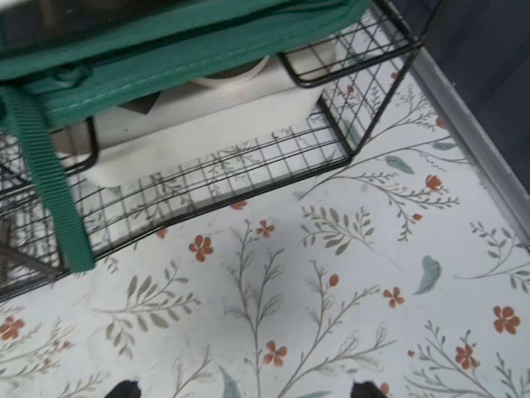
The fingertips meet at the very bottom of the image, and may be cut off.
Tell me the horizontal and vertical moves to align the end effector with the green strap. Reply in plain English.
Relative to where the gripper currently aims, the green strap lies 3.1 inches left and 2.2 inches up.
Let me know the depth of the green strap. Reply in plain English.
The camera is separated from the green strap by 4.5 inches.
